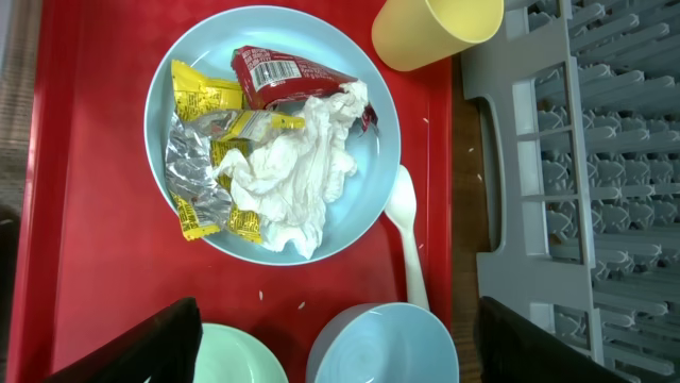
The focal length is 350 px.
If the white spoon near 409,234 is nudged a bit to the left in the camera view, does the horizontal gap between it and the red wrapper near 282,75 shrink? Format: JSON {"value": "yes"}
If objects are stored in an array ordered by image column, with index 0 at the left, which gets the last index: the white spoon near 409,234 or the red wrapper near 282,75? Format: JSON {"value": "the white spoon"}
